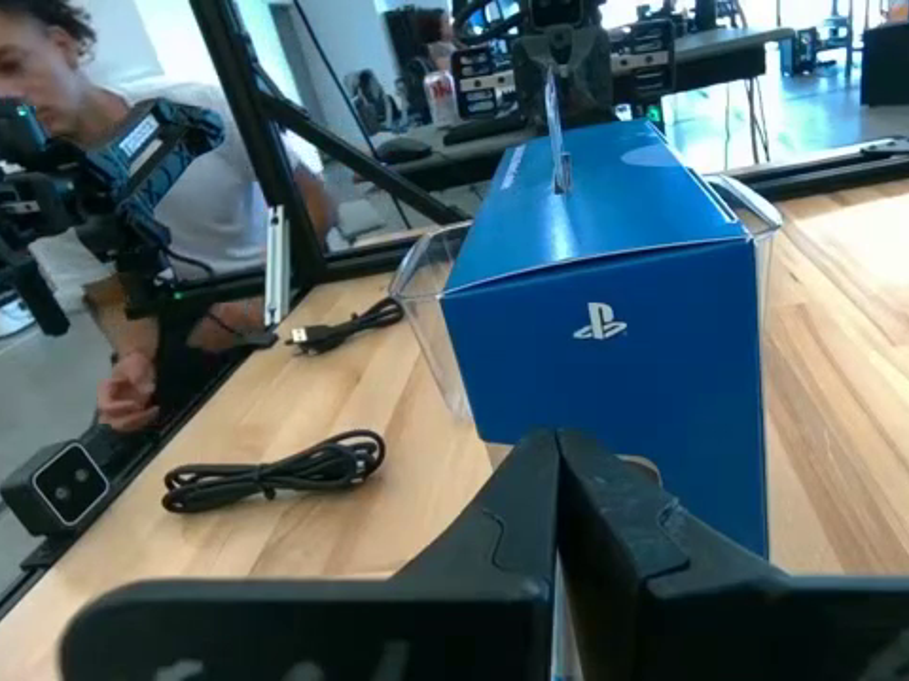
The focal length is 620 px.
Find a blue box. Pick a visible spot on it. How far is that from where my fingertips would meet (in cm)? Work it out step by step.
Where the fingertips would meet: pixel (562, 450), depth ≈ 10.9 cm
Blue box: pixel (601, 294), depth ≈ 12.3 cm
Forward = object depth − fingertip depth = 12.3 − 10.9 = 1.4 cm
Right of the fingertips ≈ 0.9 cm
Down from the fingertips ≈ -2.9 cm
Total distance = √(forward² + right² + down²) = √(1.4² + 0.9² + (-2.9)²) = 3.3 cm
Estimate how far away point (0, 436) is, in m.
2.533
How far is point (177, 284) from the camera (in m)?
0.823
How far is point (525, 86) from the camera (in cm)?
48.6
